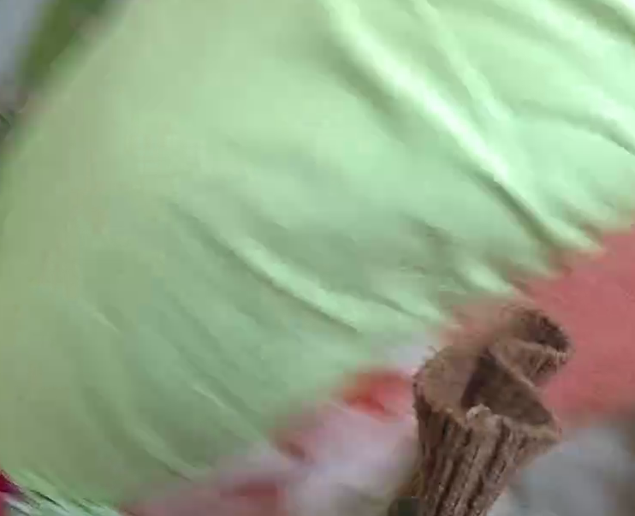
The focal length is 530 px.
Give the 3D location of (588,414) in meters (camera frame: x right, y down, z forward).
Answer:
(0.167, 0.094, 0.283)

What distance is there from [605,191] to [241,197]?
238 mm

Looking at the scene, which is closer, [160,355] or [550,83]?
[550,83]

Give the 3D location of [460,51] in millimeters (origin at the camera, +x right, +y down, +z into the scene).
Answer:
(81, -132, 302)

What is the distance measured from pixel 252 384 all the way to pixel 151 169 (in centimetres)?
20.9

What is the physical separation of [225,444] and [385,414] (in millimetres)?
202

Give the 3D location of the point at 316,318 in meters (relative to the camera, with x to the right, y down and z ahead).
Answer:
(-0.001, 0.046, 0.402)

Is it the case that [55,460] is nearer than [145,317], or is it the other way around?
[145,317]

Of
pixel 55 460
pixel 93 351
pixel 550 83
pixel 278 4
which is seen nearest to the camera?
pixel 550 83

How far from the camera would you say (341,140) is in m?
0.332

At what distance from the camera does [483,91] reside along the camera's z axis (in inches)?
11.76

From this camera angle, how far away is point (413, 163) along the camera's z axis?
1.042 feet

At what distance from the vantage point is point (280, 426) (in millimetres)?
497

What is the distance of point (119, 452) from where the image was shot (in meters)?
0.570

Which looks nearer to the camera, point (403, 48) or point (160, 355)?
point (403, 48)

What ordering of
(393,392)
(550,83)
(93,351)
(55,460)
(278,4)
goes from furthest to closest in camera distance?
1. (55,460)
2. (93,351)
3. (393,392)
4. (278,4)
5. (550,83)

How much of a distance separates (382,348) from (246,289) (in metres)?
0.116

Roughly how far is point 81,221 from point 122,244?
5.6cm

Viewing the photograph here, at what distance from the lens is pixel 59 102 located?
18.24 inches

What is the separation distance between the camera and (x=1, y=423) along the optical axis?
627 mm

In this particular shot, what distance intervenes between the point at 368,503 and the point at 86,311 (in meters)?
0.307

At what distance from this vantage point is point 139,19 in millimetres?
419

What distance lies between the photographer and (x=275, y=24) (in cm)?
34.8
